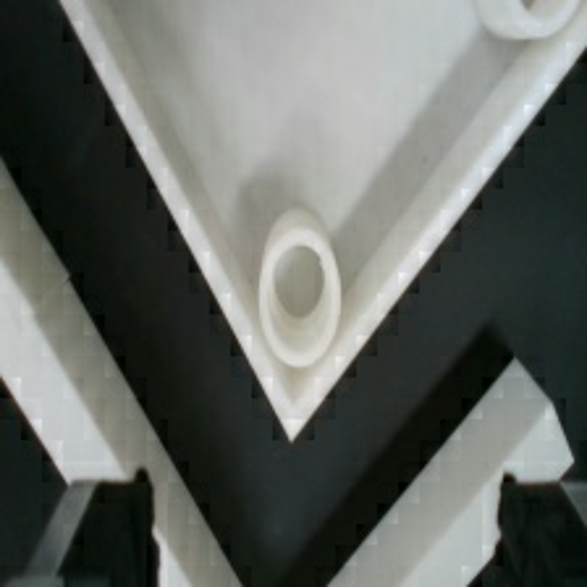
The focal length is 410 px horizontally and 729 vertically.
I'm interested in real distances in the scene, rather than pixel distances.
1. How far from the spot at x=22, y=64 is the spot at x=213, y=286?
Straight-line distance, the spot at x=213, y=286 to the spot at x=22, y=64: 3.7 inches.
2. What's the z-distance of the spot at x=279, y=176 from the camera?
The spot at x=279, y=176 lies at roughly 7.2 inches from the camera.
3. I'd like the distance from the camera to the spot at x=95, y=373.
Along the camera's viewing axis, the spot at x=95, y=373 is 7.1 inches out.
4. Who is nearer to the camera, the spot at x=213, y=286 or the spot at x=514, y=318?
Measured from the camera, the closer of the spot at x=213, y=286 and the spot at x=514, y=318 is the spot at x=213, y=286.
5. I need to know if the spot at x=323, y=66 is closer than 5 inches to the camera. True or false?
false
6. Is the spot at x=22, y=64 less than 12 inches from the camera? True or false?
true
